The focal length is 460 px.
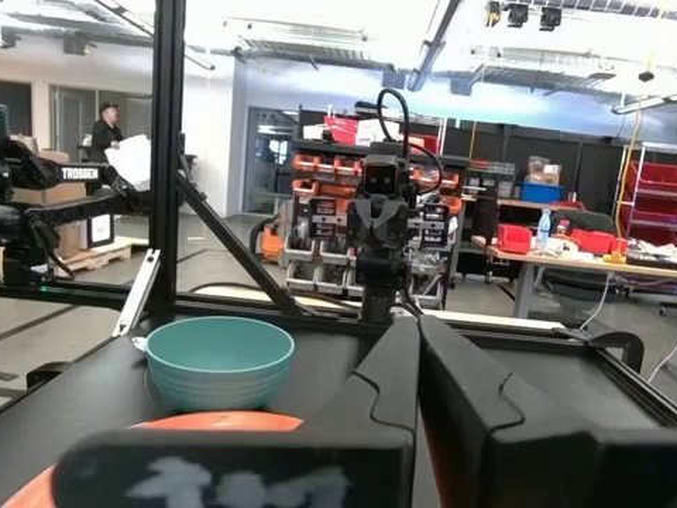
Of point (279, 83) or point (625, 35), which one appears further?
point (279, 83)

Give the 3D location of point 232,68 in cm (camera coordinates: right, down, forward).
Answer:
(-103.9, -182.5, 457.7)

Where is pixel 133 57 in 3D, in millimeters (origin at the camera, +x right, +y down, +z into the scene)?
(-1943, -1872, 4472)

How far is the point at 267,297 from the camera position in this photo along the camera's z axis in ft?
2.593

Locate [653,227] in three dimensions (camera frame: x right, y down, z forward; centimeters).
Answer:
(240.0, -19.9, 331.2)

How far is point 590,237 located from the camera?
2.201 meters

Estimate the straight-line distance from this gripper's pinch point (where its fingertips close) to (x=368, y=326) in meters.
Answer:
0.598

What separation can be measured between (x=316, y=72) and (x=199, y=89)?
45.98 inches

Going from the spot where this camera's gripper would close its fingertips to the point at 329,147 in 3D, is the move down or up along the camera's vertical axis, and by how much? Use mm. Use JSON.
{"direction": "up", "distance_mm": 468}

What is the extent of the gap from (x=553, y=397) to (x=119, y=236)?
12.016 feet

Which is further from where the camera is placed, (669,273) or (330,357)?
(669,273)

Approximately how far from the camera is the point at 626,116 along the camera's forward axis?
417.6cm

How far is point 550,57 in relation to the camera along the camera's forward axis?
4.083 m

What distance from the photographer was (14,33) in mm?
4439

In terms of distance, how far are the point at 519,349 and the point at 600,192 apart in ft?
12.009

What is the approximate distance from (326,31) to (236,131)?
132.0cm

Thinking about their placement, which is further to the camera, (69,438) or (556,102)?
(556,102)

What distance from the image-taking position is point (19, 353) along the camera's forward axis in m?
2.112

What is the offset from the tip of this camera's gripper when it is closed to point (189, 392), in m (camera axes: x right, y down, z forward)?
(-0.154, 0.109, 0.323)

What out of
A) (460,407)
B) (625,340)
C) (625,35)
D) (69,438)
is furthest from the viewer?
(625,35)

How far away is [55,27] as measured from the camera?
4.424 metres

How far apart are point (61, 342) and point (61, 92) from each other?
3.245 m

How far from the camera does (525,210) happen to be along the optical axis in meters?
3.253

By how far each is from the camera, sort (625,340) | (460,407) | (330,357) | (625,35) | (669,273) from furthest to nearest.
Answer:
(625,35), (669,273), (625,340), (330,357), (460,407)

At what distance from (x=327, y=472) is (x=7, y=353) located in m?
2.575

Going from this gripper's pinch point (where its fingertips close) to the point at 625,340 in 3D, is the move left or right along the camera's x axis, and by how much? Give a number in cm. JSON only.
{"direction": "right", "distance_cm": 42.1}

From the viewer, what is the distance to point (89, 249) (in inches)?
125.55
